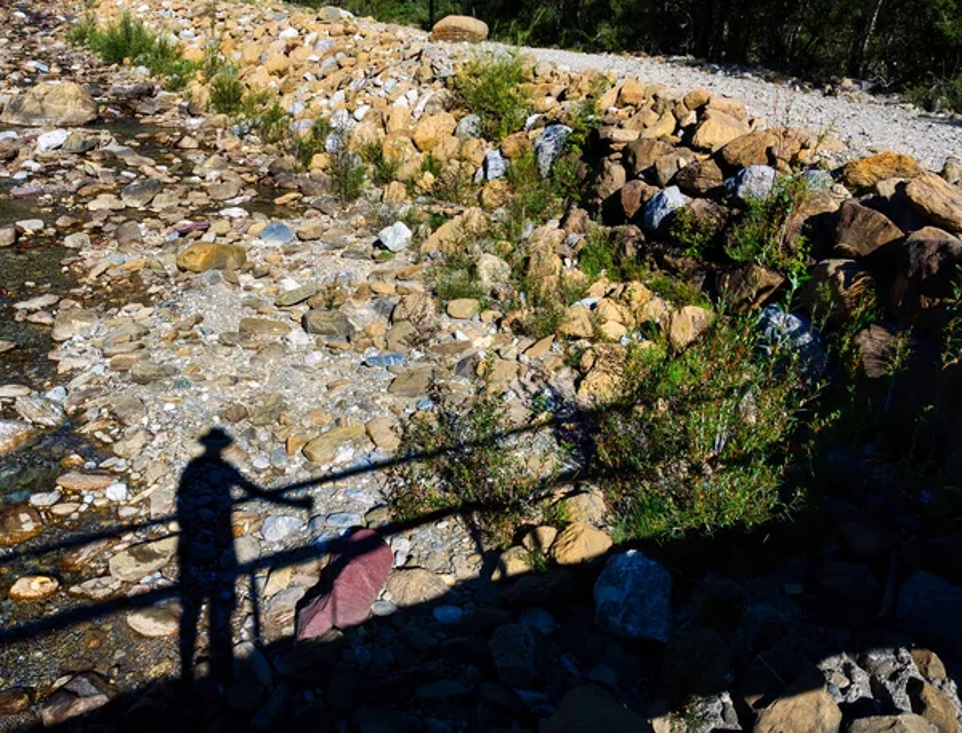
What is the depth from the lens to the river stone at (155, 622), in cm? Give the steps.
Edges: (126, 622), (179, 622)
Actual size across the view: about 21.5 cm
Size in pixels = 179 - 126 = 53 px
Focal length: about 800 px
Distance = focal length * actual size / size in pixels = 800 * 21.5 / 53 = 324.5 cm
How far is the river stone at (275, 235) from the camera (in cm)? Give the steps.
Edges: (258, 236), (296, 236)
Actual size across the view: about 31.3 cm
Size in pixels = 296 - 258 = 38 px
Distance = focal length * actual size / size in pixels = 800 * 31.3 / 38 = 658.9 cm
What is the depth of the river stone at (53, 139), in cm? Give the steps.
Edges: (36, 141), (70, 133)
Actual size across the view: about 37.4 cm
Size in pixels = sqrt((70 - 36)^2 + (141 - 133)^2) = 35 px
Distance = focal length * actual size / size in pixels = 800 * 37.4 / 35 = 854.9 cm
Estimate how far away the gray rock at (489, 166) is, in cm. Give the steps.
Edges: (475, 173), (506, 173)
Actual size across the view: about 29.0 cm
Size in pixels = 506 - 475 = 31 px
Distance = focal length * actual size / size in pixels = 800 * 29.0 / 31 = 748.4 cm
